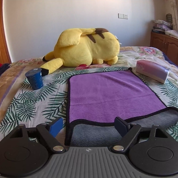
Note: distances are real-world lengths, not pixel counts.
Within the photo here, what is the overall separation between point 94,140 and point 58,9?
5.342 ft

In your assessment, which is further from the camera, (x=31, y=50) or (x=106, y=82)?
(x=31, y=50)

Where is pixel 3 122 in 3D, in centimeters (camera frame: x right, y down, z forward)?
(-26.2, 9.7, 21.6)

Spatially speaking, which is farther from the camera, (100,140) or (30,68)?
(30,68)

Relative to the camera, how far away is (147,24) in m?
1.316

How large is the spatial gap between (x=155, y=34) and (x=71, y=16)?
1.407m

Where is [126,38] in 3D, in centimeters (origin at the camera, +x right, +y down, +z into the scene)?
(62.3, -85.6, 147.2)

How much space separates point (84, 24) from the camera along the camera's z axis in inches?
51.12

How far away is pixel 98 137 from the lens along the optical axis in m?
0.166

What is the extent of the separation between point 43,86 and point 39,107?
0.116 metres

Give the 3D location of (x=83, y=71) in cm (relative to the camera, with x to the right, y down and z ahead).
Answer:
(-2.3, -7.7, 45.1)

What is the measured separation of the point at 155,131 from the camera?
0.073 metres

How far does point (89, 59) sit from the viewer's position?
1.778 feet

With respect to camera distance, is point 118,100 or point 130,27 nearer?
point 118,100

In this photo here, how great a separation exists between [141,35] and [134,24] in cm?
23.8

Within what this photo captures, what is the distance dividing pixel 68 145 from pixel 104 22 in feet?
5.336

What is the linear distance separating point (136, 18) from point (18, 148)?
6.302ft

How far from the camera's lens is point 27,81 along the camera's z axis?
0.400 meters

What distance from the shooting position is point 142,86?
0.330 meters

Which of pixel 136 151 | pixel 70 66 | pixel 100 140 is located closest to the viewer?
pixel 136 151

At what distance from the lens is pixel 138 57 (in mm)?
698

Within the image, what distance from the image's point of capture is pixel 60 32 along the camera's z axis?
1.319m

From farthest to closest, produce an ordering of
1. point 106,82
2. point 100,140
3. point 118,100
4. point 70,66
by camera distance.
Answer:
point 70,66, point 106,82, point 118,100, point 100,140
